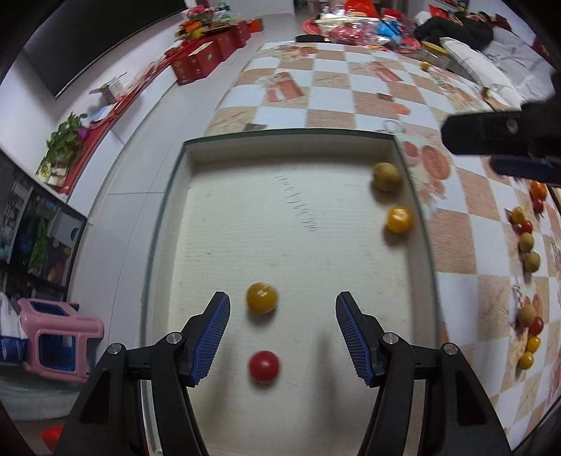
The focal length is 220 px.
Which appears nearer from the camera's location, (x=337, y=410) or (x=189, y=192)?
(x=337, y=410)

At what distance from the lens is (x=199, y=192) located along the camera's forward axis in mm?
200

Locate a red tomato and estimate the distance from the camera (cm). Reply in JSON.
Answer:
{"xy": [263, 366], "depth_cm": 12.2}

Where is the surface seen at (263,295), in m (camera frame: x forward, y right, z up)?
(0.144, -0.013, -0.038)

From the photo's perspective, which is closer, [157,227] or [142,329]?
[142,329]

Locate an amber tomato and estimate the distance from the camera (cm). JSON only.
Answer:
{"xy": [261, 297], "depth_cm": 14.3}

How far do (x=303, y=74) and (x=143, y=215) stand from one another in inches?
38.72

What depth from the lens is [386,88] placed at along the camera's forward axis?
0.257 m

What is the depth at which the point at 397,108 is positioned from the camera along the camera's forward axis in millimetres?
235

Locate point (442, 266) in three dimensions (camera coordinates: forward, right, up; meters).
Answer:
(0.155, 0.143, -0.024)

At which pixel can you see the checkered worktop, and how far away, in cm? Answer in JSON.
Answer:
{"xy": [333, 87], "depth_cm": 26.3}

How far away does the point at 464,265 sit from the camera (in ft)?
0.498

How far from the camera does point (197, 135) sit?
1.081 m

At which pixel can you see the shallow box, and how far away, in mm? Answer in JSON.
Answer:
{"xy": [168, 196], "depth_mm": 166}

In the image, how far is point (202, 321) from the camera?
0.088 meters

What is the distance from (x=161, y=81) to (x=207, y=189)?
1844 mm

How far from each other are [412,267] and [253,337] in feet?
0.451

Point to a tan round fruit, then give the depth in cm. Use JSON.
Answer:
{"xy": [386, 176], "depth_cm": 16.6}

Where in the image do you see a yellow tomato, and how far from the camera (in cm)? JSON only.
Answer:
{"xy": [399, 219], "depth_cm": 15.3}

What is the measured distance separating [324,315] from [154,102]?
188.5 centimetres

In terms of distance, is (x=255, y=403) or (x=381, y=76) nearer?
(x=255, y=403)

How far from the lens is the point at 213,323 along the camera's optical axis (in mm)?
91

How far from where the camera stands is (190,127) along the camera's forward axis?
1128 mm
